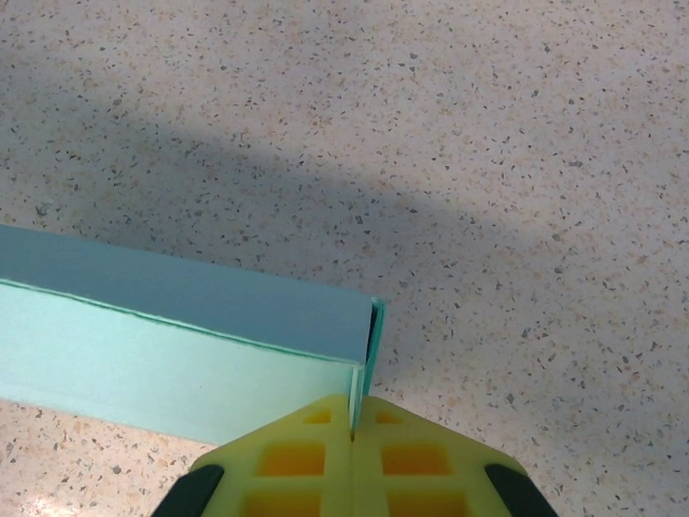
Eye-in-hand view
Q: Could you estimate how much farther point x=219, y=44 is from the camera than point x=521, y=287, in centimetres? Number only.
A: 3.9
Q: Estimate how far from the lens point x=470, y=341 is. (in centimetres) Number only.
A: 20.1
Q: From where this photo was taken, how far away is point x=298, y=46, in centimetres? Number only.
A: 24.6
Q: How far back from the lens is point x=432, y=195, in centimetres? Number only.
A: 22.1
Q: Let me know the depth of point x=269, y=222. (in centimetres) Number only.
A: 21.8
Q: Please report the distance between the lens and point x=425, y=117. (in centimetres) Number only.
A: 23.3
